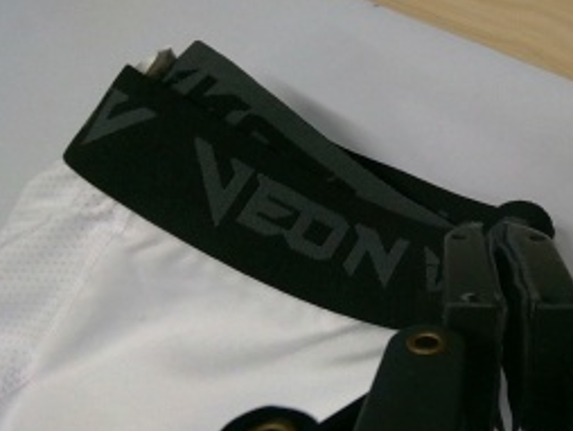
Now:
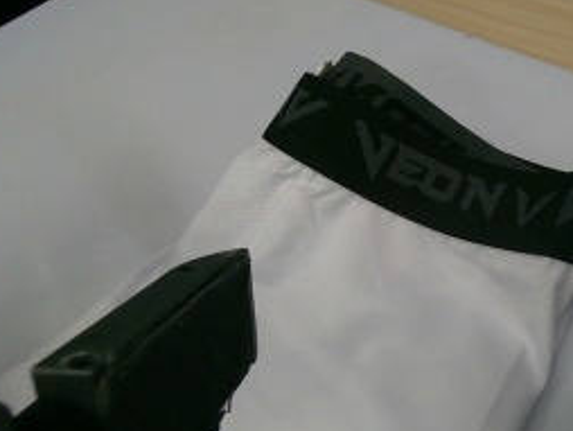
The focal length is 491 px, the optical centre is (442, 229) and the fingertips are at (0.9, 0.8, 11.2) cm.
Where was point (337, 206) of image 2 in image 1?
[166, 263]
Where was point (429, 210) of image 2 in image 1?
[298, 273]
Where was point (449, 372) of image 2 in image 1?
out of view
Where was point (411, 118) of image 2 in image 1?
[281, 144]
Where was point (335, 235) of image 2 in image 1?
[164, 304]
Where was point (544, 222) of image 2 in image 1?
[462, 295]
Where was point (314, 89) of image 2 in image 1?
[138, 91]
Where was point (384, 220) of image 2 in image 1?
[232, 283]
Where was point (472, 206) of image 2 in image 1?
[361, 268]
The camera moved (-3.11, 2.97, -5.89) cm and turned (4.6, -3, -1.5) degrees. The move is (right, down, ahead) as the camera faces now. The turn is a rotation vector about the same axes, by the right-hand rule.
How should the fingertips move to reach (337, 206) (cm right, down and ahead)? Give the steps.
In image 1: (166, 263)
Lens distortion: small
Corrected for the turn = (166, 263) rotated by (-4.6, 3, 1.5) degrees = (196, 295)
Shift in x = 196 - 337 = -141 px
Pixels from centre = 196 - 442 = -246 px
Depth = (focal length * move right - pixels from centre * move ahead) / shift = (491 * (-3.11) - (-246) * (-5.89)) / (-141) = (-1527.01 - 1448.94) / (-141) = -2975.95 / (-141) = 21.1 cm
Right of the camera = (x - centre x) * depth / focal length = (337 - 442) * 21.1 / 491 = -4.5 cm
Down from the camera = (y - centre y) * depth / focal length = (206 - 229) * 21.1 / 491 = -1.0 cm
From the fingertips = (right, down, depth) - fingertips = (-4.5, -1.0, 21.1) - (0.9, 0.8, 11.2) = (-5.4, -1.8, 9.9) cm
Between the fingers? no
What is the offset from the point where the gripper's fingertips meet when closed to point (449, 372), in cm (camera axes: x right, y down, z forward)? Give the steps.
In image 1: out of view, so can't triangulate
Estimated depth: about 17.7 cm
Right of the camera = (x - centre x) * depth / focal length = (449 - 442) * 17.7 / 491 = 0.3 cm
Down from the camera = (y - centre y) * depth / focal length = (372 - 229) * 17.7 / 491 = 5.2 cm
From the fingertips = (right, down, depth) - fingertips = (0.3, 5.2, 17.7) - (0.9, 0.8, 11.2) = (-0.6, 4.4, 6.5) cm
Between the fingers? no
